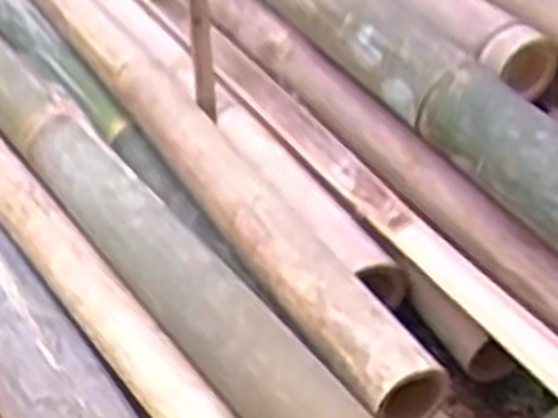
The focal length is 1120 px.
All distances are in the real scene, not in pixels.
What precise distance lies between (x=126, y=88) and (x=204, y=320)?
37.0 cm

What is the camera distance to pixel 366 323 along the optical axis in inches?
28.69

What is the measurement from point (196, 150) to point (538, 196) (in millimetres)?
282

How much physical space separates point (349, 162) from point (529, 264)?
0.725 ft

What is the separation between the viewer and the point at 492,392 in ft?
3.27

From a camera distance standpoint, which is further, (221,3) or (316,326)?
(221,3)

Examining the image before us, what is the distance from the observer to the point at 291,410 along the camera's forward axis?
659 mm

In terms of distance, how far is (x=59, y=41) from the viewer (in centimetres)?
121.3

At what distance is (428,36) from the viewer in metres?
1.05

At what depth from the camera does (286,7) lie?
3.875ft

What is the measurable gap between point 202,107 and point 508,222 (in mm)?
292

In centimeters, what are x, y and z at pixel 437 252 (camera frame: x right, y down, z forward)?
(13.5, 3.7, 94.6)

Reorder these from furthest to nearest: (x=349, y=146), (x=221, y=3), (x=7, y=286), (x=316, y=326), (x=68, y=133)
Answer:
(x=221, y=3) > (x=349, y=146) > (x=68, y=133) > (x=7, y=286) > (x=316, y=326)

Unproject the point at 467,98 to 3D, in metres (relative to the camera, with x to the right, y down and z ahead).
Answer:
(0.164, -0.096, 0.970)

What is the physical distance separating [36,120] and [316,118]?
0.31 meters

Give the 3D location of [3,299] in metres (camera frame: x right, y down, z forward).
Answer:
(-0.199, 0.065, 0.812)

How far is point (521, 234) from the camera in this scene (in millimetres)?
920

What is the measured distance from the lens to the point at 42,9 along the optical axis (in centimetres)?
126.5

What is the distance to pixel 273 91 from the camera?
3.821ft

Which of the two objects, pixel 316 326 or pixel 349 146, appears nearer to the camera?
pixel 316 326

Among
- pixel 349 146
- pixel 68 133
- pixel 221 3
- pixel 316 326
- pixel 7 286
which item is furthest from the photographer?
pixel 221 3

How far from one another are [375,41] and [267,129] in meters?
0.15

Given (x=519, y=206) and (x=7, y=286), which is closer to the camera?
(x=7, y=286)
